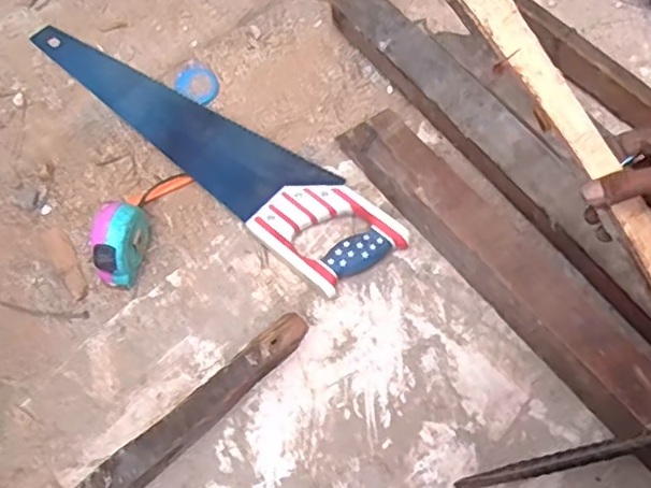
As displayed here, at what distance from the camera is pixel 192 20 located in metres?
0.818

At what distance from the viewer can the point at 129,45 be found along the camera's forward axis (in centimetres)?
80.0

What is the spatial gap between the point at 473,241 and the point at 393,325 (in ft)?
0.412

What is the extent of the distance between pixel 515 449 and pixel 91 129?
602 millimetres

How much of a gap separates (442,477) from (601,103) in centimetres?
48.5

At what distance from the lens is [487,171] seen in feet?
2.388

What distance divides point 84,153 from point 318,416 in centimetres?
41.8

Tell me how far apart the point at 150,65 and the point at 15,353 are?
38.4cm

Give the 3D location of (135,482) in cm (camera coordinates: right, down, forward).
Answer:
(-16.7, 21.0, 54.8)

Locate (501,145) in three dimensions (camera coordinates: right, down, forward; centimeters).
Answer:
(19.9, -11.2, 70.6)

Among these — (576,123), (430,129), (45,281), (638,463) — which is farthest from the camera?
(430,129)

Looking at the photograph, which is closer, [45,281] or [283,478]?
[283,478]

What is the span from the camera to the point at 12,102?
2.487 feet

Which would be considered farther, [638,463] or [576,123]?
[638,463]

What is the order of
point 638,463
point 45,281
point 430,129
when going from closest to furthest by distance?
point 638,463 → point 45,281 → point 430,129

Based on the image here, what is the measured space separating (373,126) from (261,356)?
0.900 feet

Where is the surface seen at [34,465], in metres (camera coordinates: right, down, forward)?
(-0.280, 0.213, 0.599)

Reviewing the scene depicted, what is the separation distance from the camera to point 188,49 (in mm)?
805

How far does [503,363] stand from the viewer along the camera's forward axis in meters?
0.654

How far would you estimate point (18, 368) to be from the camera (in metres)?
0.645

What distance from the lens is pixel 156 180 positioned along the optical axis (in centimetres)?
73.5

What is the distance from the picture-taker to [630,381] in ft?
1.875
